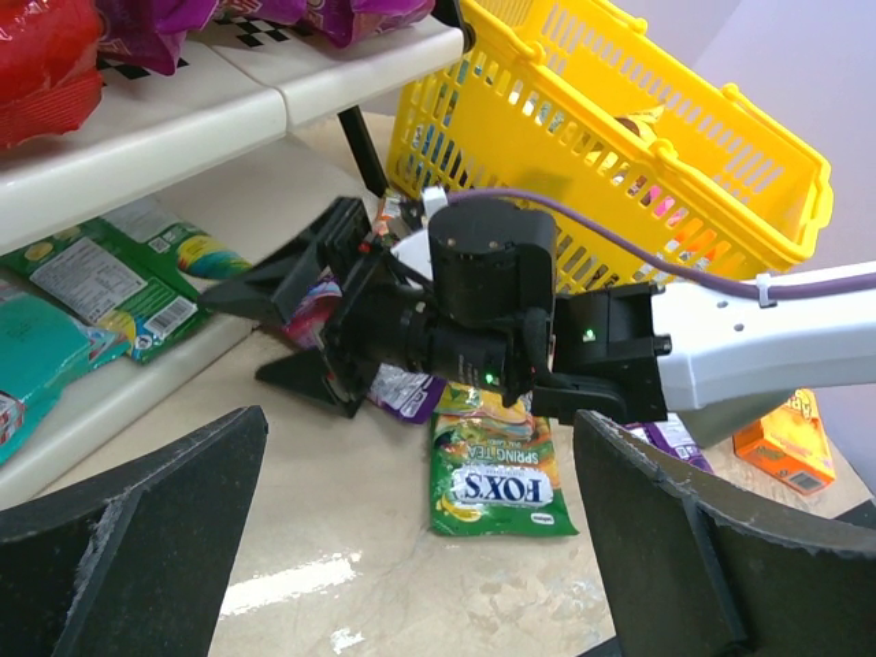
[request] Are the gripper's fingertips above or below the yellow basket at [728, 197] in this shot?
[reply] The gripper's fingertips appear below the yellow basket at [728, 197] in the shot.
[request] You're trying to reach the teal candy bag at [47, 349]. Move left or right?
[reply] The answer is left.
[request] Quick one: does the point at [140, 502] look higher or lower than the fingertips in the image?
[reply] In the image, the point at [140, 502] appears lower than the fingertips.
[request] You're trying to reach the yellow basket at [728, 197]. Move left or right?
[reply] The answer is right.
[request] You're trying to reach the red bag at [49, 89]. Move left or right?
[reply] The answer is left.
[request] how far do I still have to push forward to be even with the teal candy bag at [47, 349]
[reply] 137 millimetres.
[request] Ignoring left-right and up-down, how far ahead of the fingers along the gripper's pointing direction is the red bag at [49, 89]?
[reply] Something like 111 millimetres.
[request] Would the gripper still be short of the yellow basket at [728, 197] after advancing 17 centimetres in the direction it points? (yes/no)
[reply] yes
